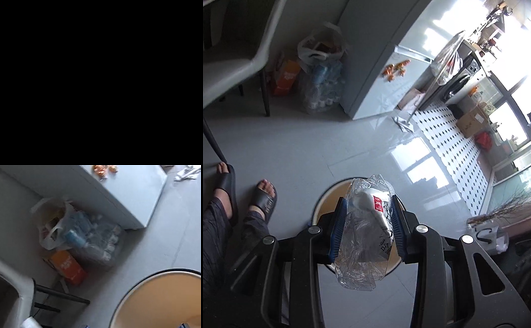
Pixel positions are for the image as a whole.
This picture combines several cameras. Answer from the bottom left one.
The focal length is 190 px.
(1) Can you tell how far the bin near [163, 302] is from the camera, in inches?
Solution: 13.8 inches.
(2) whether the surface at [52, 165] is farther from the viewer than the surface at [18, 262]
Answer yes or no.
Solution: No.
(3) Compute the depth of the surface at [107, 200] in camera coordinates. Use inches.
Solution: 35.7 inches.
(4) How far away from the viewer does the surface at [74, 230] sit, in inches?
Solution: 36.7 inches.
